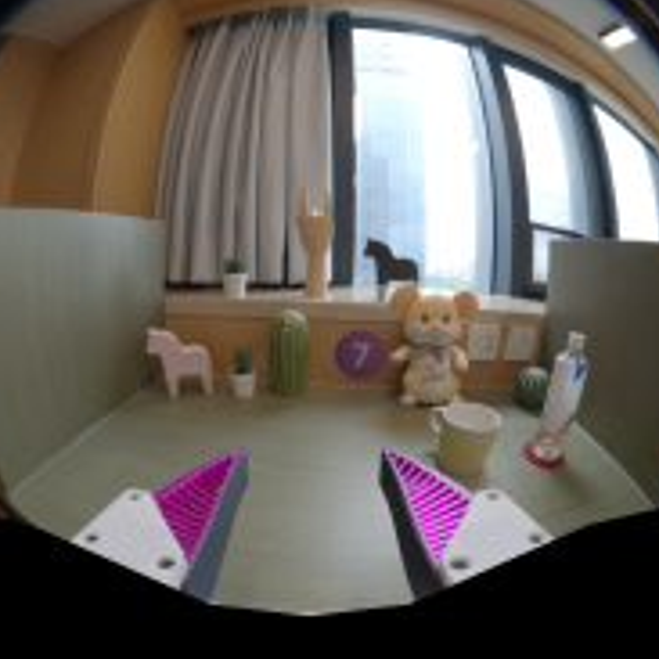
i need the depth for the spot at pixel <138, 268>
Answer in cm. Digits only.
60.8
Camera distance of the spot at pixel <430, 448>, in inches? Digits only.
19.2
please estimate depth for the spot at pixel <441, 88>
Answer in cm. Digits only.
111.2
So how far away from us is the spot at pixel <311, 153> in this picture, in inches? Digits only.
37.7
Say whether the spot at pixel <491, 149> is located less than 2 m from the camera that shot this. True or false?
True.
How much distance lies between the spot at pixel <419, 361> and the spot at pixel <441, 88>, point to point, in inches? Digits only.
54.2
